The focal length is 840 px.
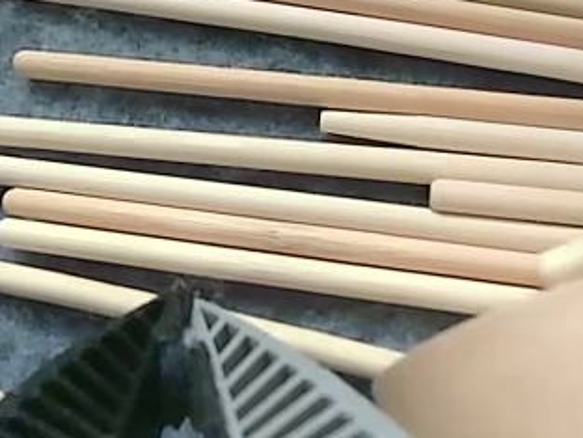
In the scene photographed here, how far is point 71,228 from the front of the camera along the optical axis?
153 mm

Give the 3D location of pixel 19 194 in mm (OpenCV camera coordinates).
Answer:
(-51, -5, 155)

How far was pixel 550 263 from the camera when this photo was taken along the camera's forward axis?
143 millimetres

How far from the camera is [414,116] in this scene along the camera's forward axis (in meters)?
0.15

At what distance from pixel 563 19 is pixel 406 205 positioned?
0.141ft

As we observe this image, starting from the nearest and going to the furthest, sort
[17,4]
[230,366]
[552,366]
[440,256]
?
1. [552,366]
2. [230,366]
3. [440,256]
4. [17,4]

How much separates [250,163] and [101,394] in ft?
0.20

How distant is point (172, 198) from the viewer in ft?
0.50

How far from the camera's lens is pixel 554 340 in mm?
92

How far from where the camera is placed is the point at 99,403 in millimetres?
105

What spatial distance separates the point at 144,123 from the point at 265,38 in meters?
0.03

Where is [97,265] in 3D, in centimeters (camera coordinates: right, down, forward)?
(-3.6, 0.9, 15.6)

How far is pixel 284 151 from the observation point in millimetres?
153

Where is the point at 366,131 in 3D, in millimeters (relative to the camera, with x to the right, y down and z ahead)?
(13, -16, 153)

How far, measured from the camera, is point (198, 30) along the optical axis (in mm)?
163

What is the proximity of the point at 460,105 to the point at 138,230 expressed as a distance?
2.45 inches

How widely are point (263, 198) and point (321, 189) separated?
0.01 m

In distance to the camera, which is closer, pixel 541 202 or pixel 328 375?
pixel 328 375

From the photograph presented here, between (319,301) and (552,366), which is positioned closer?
(552,366)

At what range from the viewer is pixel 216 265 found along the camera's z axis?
14.9 centimetres

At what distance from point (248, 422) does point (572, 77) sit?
0.09 meters

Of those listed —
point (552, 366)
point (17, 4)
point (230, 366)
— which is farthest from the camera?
point (17, 4)

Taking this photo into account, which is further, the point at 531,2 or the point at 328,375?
the point at 531,2
